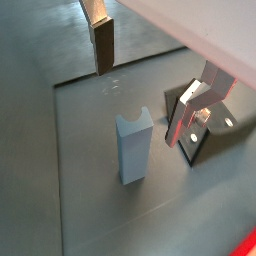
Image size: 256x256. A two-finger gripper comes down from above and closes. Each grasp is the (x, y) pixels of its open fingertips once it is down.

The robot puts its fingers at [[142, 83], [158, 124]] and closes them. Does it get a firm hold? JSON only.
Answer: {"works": false, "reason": "misses"}

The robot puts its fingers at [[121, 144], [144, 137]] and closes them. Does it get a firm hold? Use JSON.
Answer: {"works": false, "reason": "too_narrow"}

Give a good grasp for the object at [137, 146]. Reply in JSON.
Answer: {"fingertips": [[106, 150], [159, 135]]}

